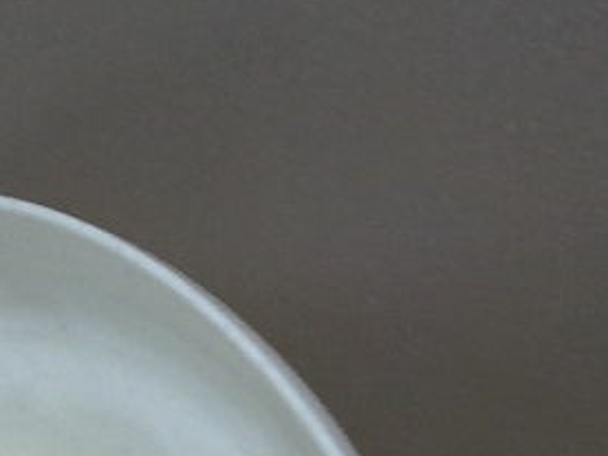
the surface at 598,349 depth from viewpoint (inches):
7.8
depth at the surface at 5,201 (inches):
7.6
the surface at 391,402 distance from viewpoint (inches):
8.1
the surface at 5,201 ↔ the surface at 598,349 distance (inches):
4.6
